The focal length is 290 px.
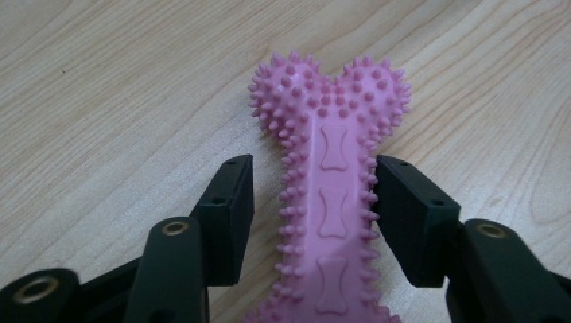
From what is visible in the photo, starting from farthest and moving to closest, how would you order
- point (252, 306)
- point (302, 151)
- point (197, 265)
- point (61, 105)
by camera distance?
point (61, 105), point (252, 306), point (302, 151), point (197, 265)

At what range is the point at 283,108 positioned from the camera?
0.282ft

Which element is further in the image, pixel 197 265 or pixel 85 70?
pixel 85 70

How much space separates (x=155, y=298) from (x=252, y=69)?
0.108m

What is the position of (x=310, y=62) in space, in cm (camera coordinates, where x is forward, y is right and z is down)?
(8.9, 0.8, -3.0)

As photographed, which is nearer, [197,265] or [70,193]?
[197,265]

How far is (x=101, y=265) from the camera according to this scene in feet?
0.361

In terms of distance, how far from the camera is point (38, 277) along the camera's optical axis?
0.177 ft

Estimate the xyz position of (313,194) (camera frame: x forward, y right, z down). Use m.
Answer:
(0.077, 0.007, 0.009)

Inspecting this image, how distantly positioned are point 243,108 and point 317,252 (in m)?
0.077

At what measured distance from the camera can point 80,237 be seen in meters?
0.113

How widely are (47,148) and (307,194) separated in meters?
0.116

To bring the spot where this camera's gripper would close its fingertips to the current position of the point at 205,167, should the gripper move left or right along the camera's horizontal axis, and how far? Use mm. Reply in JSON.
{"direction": "left", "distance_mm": 43}

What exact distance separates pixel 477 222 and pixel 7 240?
0.521ft

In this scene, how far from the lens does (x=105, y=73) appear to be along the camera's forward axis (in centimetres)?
13.3

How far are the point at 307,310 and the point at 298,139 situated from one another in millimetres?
44

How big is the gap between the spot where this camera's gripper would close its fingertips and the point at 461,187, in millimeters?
62

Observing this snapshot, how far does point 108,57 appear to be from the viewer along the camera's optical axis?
135 mm

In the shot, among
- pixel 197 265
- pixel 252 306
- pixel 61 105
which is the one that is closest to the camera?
pixel 197 265

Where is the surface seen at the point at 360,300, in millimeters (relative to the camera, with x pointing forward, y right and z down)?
(67, 17, 32)

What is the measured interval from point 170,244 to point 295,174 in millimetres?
36

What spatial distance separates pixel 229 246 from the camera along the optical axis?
72mm

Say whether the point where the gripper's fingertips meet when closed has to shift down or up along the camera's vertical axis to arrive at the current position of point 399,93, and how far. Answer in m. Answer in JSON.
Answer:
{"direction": "up", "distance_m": 0.028}

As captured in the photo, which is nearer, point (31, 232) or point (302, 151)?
point (302, 151)

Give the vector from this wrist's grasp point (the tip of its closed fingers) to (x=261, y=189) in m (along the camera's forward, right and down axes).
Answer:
(0.005, -0.019, 0.004)

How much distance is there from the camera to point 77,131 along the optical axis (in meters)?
0.125

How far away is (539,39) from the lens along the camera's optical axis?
0.455 feet
